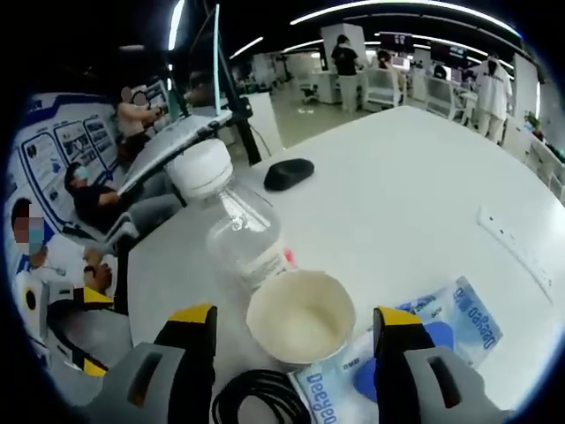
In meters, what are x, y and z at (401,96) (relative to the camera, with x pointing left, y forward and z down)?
(-1.534, 1.868, -1.736)

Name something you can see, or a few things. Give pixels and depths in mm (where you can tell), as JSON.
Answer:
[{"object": "white power strip", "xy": [516, 243]}, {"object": "bottle", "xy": [234, 226], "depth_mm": 100}, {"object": "cup", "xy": [302, 318], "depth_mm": 116}]

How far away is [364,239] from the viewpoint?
235 millimetres

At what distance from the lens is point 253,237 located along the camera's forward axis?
0.354 ft

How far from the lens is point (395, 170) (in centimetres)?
32.4

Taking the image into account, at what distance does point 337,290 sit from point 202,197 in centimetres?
9.9

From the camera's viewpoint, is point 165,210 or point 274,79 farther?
point 274,79

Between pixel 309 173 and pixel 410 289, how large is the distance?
0.848ft

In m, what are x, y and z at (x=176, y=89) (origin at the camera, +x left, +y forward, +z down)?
(0.770, 0.832, -0.867)

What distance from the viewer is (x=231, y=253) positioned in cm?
10.4

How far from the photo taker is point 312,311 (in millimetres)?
118

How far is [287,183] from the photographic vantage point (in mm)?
330

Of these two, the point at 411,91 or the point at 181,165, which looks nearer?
the point at 181,165

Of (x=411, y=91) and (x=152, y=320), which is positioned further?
(x=411, y=91)

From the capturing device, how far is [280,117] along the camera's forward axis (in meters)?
3.189

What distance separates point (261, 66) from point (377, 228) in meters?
5.080

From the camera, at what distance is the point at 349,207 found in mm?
280

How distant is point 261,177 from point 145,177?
243 millimetres
